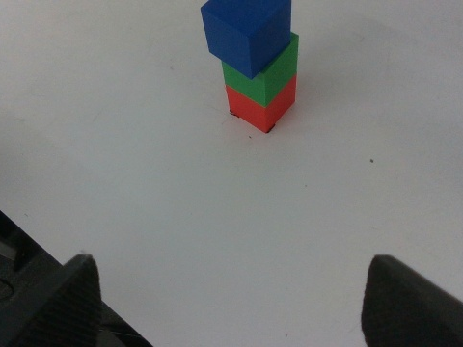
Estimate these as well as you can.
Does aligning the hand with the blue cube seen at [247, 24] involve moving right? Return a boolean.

True

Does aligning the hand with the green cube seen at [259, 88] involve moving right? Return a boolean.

True

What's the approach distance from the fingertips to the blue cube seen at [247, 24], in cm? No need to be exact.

~25 cm.

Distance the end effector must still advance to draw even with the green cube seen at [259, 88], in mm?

~295 mm.

